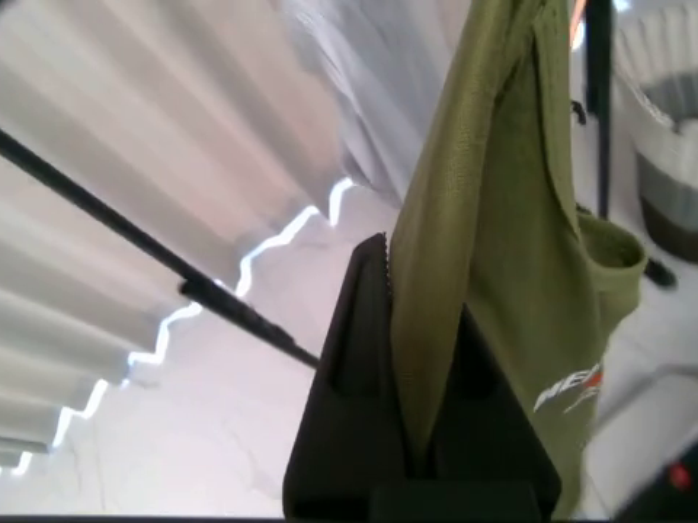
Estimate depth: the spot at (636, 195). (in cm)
Estimated at 121.6 cm.

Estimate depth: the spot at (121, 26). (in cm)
Estimated at 105.0 cm.

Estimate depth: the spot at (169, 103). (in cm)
Estimated at 121.0 cm.

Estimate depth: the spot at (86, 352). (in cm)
Estimated at 156.0 cm.

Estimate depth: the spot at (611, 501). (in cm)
Estimated at 75.3 cm.

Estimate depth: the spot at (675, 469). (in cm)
Estimated at 73.6 cm.

